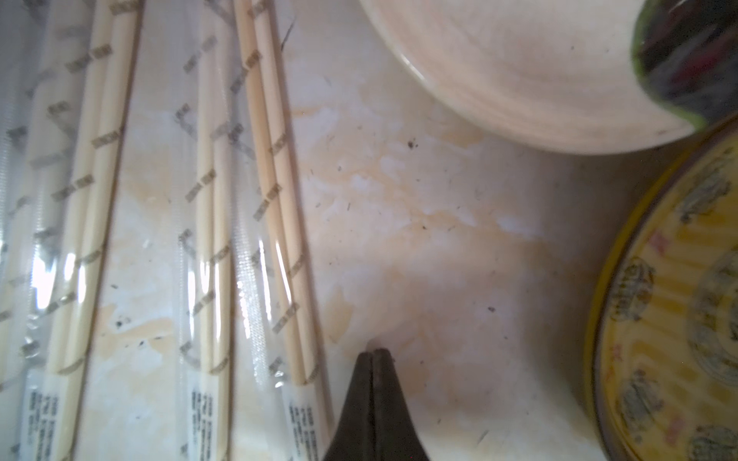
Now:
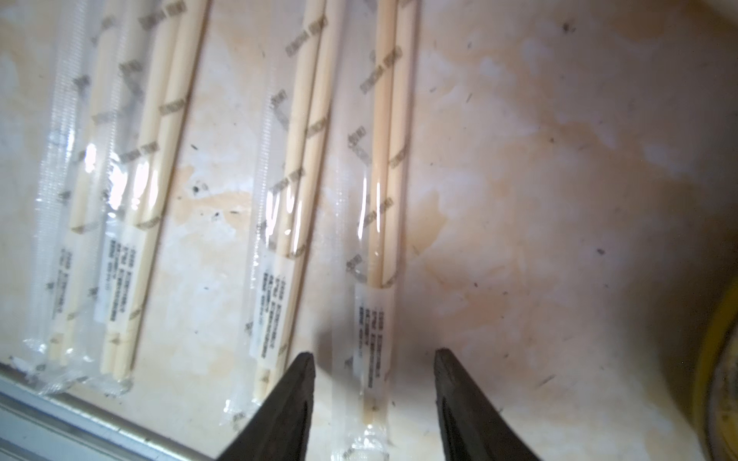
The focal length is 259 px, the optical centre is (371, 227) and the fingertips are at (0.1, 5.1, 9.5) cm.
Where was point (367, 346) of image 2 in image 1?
[302, 444]
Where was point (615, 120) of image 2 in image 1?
[468, 204]
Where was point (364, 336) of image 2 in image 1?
[298, 435]
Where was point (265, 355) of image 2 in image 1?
out of view
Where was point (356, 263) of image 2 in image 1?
[278, 365]
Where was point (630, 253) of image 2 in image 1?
[516, 305]
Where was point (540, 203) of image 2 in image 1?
[429, 279]
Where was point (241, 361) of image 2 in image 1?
out of view
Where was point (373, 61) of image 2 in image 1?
[260, 195]
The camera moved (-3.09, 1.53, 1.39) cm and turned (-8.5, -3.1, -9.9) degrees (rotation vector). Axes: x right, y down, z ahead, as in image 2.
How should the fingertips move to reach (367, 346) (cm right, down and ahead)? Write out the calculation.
Match in image 1: (302, 444)
Lens distortion: small
Without the rotation = (302, 444) rotated by (8.5, 3.1, 9.9) degrees = (294, 371)
Shift in x = 294 - 367 = -73 px
Pixels from centre = 294 - 371 = -77 px
Depth = (focal length * move right - pixels from centre * move ahead) / shift = (259 * (-3.09) - (-77) * 1.39) / (-73) = (-800.31 - (-107.03)) / (-73) = -693.28 / (-73) = 9.5 cm
Right of the camera: about -0.2 cm
Down from the camera: about 4.1 cm
From the fingertips = (right, down, depth) - fingertips = (-0.2, 4.1, 9.5) - (0.1, 5.1, 9.5) = (-0.3, -1.0, 0.0) cm
Between the fingers? yes
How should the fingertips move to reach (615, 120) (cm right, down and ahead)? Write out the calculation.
Match in image 1: (468, 204)
Lens distortion: small
Without the rotation = (468, 204) rotated by (8.5, 3.1, 9.9) degrees = (492, 183)
Shift in x = 492 - 615 = -123 px
Pixels from centre = 492 - 371 = 121 px
Depth = (focal length * move right - pixels from centre * move ahead) / shift = (259 * (-3.09) - 121 * 1.39) / (-123) = (-800.31 - 168.19) / (-123) = -968.5 / (-123) = 7.9 cm
Right of the camera: about 7.4 cm
Down from the camera: about -3.0 cm
From the fingertips = (right, down, depth) - fingertips = (7.4, -3.0, 7.9) - (0.1, 5.1, 9.5) = (7.3, -8.1, -1.6) cm
Between the fingers? no
